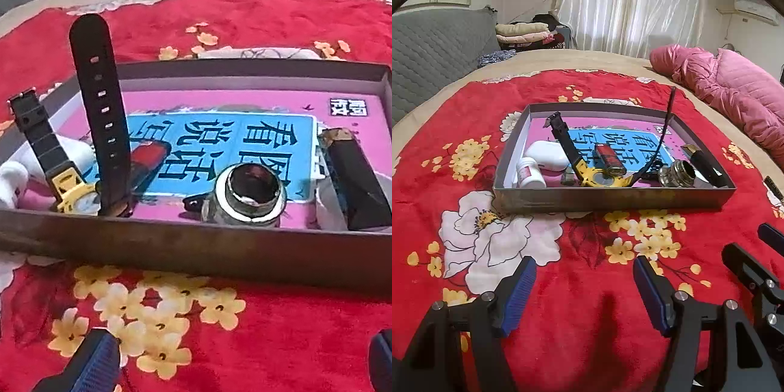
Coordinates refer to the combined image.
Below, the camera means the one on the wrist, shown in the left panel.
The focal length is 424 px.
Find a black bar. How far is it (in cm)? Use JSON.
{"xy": [355, 183], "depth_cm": 20.0}
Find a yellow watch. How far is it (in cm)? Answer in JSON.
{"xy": [71, 183], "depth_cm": 25.0}
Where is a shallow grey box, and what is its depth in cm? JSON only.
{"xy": [201, 244], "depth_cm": 20.6}
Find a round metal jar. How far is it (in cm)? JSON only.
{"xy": [249, 196], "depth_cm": 20.6}
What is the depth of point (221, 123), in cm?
33.3
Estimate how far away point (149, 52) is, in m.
0.452
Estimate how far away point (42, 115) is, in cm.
23.8
